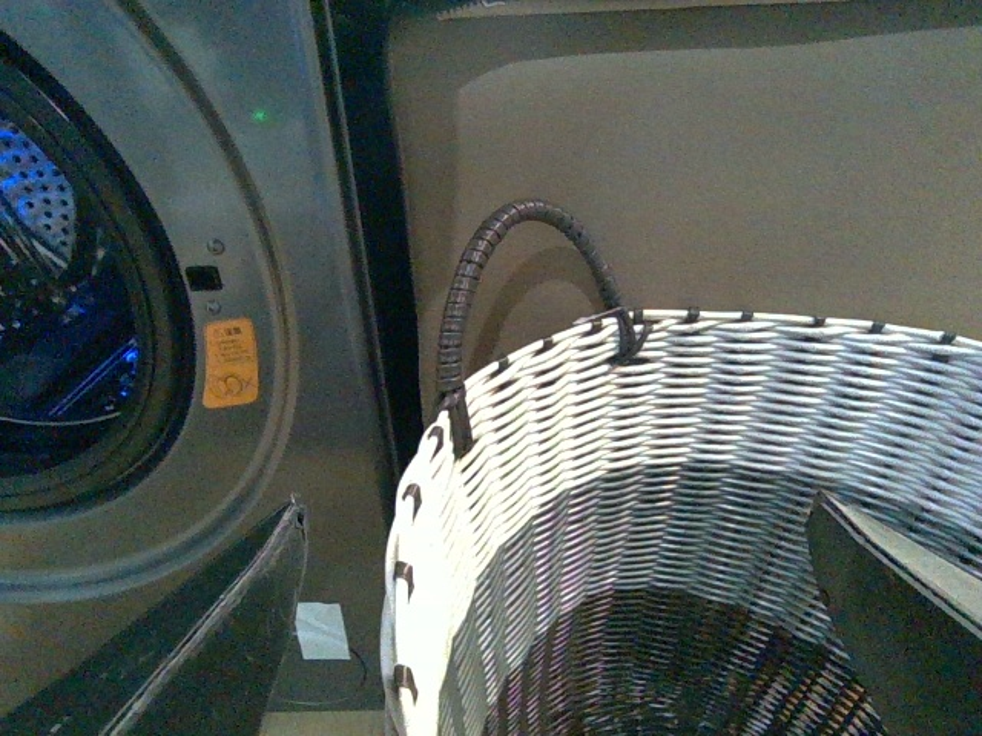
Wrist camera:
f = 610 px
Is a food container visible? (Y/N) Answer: N.
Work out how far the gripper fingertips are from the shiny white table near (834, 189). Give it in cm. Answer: No shiny white table in view.
